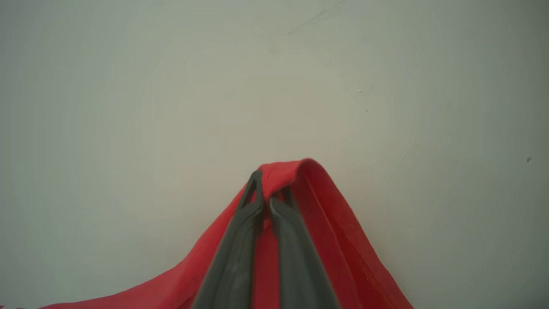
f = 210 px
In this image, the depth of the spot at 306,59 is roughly 265 mm.
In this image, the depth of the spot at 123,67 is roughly 293 mm.
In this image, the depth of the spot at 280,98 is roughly 279 mm.
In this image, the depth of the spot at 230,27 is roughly 274 mm.
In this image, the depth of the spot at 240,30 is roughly 273 mm.
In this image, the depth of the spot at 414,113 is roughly 252 mm.
